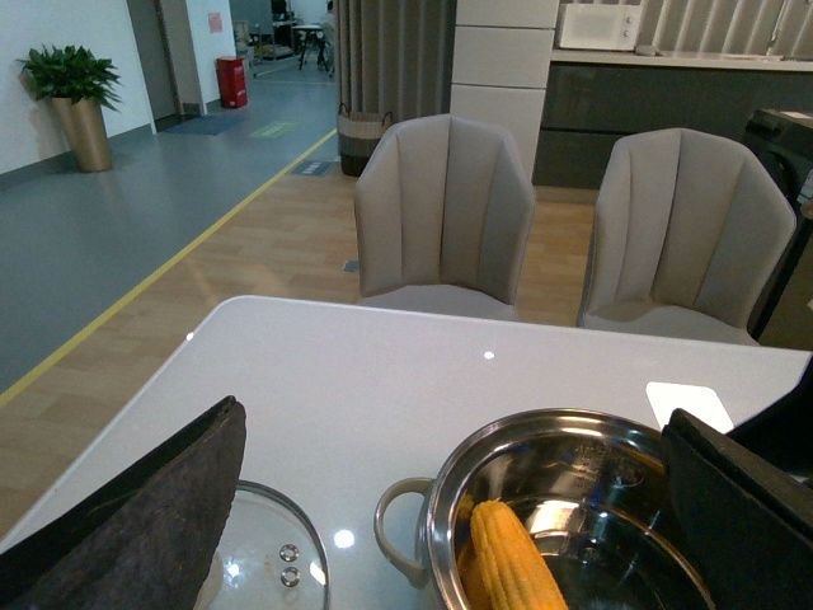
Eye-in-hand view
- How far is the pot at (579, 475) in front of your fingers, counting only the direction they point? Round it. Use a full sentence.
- In the pointing direction, the distance still to close between the jaws and the pot at (579, 475) is 21 cm.
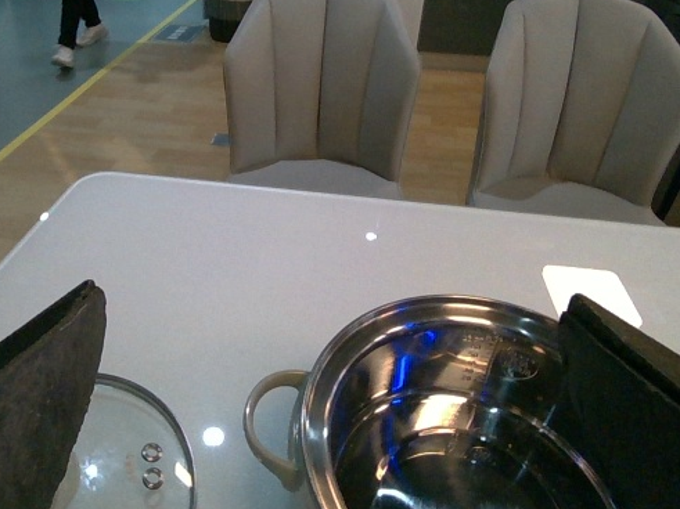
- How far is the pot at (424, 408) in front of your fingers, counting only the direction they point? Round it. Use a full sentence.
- In the pointing direction, the distance still to close between the jaws and the pot at (424, 408) is 20 cm.
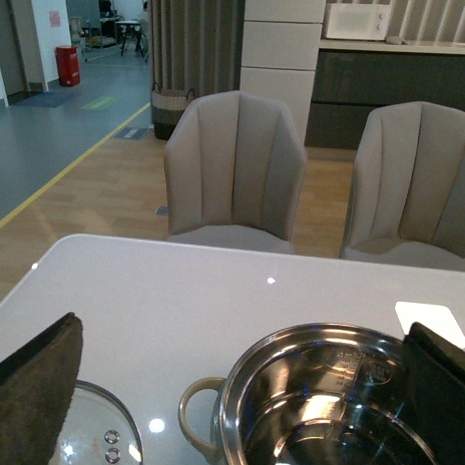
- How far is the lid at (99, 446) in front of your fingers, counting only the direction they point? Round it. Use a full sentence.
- In the pointing direction, the distance still to close between the jaws and the lid at (99, 446) is 20 cm.
